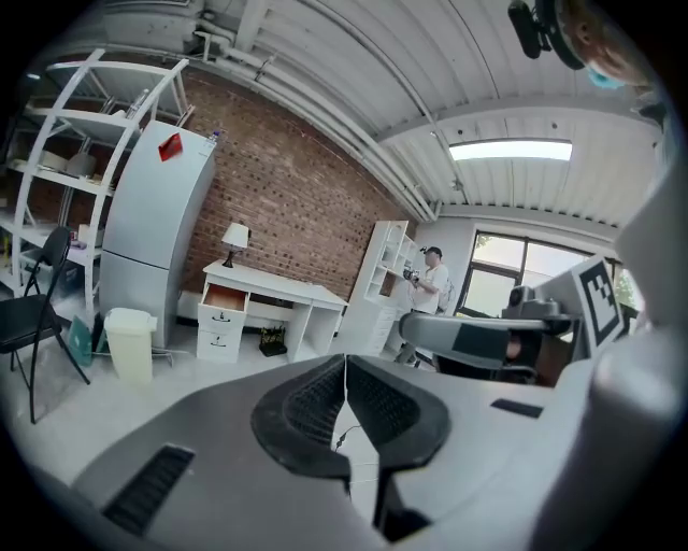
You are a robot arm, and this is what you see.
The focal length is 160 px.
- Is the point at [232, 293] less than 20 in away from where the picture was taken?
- nope
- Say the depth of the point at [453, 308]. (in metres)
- Somewhere near 2.525 m.
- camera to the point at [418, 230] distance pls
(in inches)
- It's roughly 128.1 in from the lens.
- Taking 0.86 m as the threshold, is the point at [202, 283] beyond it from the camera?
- yep
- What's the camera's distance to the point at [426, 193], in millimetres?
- The depth is 2757 mm.
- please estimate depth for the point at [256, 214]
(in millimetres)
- About 1513 mm from the camera.
